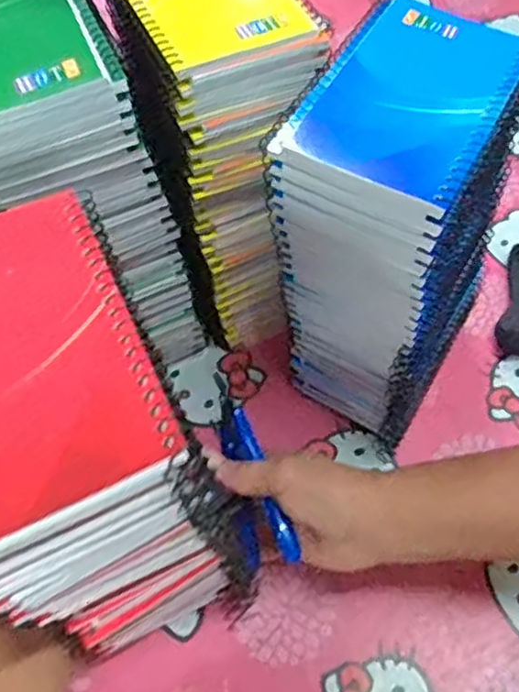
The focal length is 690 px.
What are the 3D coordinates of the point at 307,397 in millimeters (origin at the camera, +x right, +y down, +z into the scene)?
(39, 38, 552)

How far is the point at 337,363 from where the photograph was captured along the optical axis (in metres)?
0.480

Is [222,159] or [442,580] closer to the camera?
[222,159]

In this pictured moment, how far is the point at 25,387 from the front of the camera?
0.874 feet

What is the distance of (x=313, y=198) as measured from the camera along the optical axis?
32.6 centimetres

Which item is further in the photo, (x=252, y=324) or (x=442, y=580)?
(x=252, y=324)

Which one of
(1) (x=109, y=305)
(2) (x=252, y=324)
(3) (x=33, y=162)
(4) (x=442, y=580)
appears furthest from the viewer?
(2) (x=252, y=324)

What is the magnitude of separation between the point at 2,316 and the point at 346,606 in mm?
319

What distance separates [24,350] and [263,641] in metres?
0.296

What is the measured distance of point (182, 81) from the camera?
351 mm

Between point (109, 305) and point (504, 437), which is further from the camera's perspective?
point (504, 437)

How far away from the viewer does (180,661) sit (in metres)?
0.485

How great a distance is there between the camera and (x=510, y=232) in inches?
24.28

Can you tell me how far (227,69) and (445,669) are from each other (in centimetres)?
39.7

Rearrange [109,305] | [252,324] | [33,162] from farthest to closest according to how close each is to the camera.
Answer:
[252,324], [33,162], [109,305]

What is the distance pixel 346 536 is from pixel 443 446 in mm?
161

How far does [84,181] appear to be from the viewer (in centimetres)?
38.9

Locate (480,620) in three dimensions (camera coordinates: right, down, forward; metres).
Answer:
(0.150, 0.182, 0.476)

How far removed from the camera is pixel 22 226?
0.296 m

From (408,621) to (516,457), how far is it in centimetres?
16.7

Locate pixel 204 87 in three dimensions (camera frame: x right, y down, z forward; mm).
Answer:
(-30, -142, 369)

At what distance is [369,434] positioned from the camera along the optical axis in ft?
1.757

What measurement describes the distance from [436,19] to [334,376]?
0.831 feet
